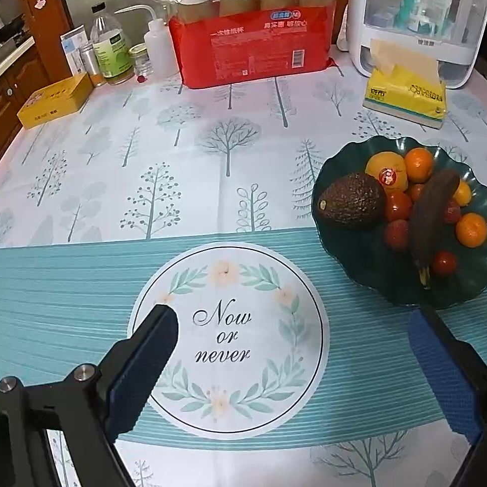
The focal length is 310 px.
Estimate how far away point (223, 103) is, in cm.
48.3
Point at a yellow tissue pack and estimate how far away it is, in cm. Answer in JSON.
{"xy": [406, 96], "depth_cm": 42.5}
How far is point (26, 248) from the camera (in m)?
0.324
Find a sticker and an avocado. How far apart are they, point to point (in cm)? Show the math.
Sticker: at (386, 172), depth ≈ 32.7 cm
Avocado: at (352, 200), depth ≈ 29.5 cm
Difference across the image ≈ 5.8 cm
Depth difference = 32.7 - 29.5 = 3.2 cm
Distance = √(difference across the image² + depth difference²) = √(5.8² + 3.2²) = 6.6 cm
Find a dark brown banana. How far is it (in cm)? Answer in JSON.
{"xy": [430, 218], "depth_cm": 27.8}
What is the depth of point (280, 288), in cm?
30.4
